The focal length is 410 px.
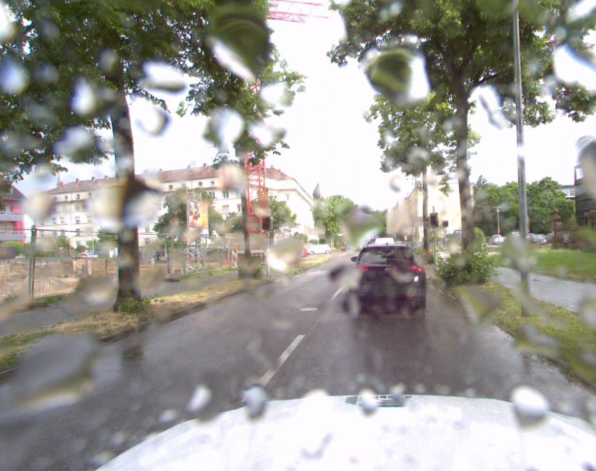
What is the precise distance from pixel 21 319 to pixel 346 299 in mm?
7096

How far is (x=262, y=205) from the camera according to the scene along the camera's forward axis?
1851 inches

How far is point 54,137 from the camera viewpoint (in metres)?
8.10

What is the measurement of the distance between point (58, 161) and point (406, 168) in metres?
18.5

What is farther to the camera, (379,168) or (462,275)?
(379,168)

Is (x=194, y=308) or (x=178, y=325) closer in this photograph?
(x=178, y=325)

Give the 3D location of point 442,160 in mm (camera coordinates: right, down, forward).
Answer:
(9070, -4595, 24074)

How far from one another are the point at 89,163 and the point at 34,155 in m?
1.57

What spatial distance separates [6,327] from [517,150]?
10.5m

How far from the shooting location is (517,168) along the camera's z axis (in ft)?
23.5

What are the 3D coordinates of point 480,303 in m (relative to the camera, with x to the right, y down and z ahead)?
(4.27, 1.57, 8.81)

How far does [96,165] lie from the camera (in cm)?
1154

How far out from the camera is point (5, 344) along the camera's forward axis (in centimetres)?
730

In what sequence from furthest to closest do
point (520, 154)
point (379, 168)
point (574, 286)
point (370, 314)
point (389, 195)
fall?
point (389, 195) → point (379, 168) → point (574, 286) → point (370, 314) → point (520, 154)

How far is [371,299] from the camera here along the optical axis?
8.55 meters

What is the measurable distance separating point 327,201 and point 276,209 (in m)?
24.6

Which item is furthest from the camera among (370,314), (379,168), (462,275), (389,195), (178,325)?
(389,195)

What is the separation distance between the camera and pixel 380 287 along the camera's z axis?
845 cm

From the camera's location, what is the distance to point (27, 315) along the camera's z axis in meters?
10.4

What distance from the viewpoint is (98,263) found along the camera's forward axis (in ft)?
220

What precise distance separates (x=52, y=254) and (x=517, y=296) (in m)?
74.8

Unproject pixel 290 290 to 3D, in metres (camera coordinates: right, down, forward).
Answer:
(-0.15, 1.91, 14.48)

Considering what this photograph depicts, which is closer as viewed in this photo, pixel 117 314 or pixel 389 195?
pixel 117 314
